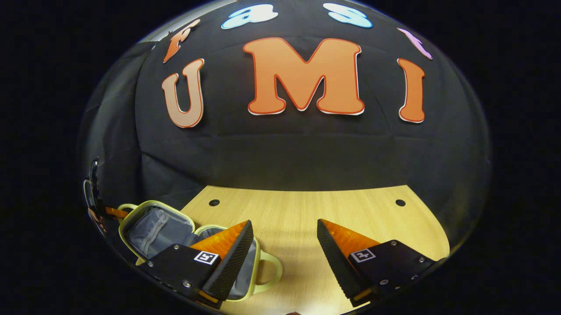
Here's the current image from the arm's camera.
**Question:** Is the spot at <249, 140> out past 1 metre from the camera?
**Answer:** nope

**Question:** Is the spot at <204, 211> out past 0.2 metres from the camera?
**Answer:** yep

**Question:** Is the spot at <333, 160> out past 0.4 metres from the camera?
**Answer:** yep

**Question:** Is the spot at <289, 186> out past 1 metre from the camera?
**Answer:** nope

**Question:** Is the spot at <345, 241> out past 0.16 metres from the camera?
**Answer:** nope

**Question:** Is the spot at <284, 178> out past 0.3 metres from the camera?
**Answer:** yep

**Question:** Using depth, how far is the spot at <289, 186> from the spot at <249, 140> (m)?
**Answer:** 0.270 metres

